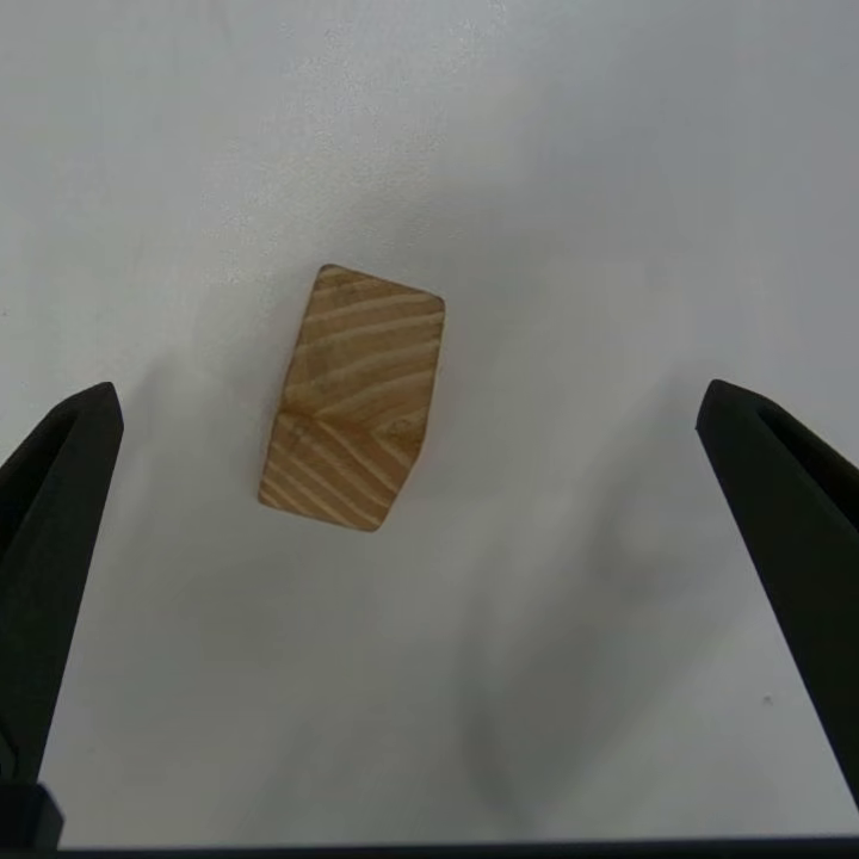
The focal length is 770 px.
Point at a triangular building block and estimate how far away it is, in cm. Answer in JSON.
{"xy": [353, 396], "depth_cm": 12.9}
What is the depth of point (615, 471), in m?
0.153
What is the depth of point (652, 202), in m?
0.143
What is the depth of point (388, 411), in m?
0.129
